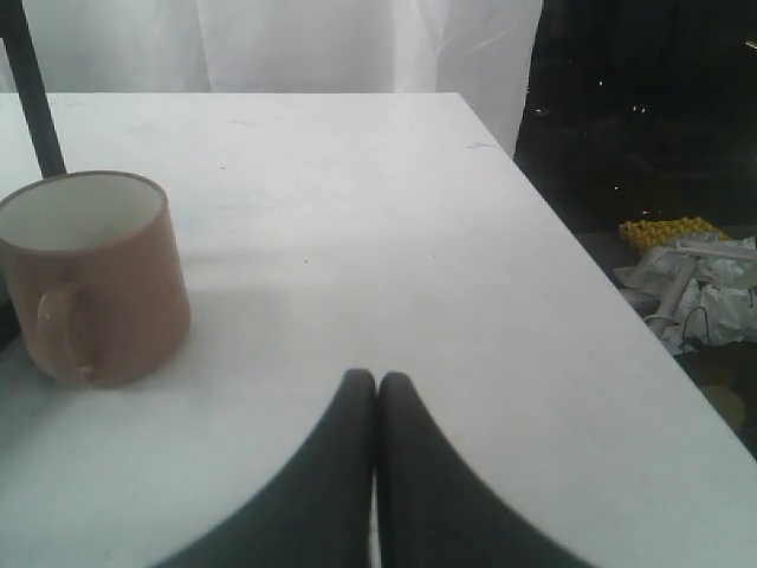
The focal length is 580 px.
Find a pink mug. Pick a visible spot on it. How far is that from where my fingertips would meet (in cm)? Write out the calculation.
Where the fingertips would meet: at (374, 415), depth ≈ 12.0 cm
Pink mug: at (97, 276), depth ≈ 28.5 cm
Forward = object depth − fingertip depth = 28.5 − 12.0 = 16.5 cm
Right of the fingertips ≈ -13.5 cm
Down from the fingertips ≈ -2.4 cm
Total distance = √(forward² + right² + down²) = √(16.5² + (-13.5)² + (-2.4)²) = 21.5 cm
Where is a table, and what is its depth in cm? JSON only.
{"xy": [389, 213], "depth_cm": 50.9}
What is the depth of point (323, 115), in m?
0.69
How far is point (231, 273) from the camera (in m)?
0.42
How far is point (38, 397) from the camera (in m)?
0.32
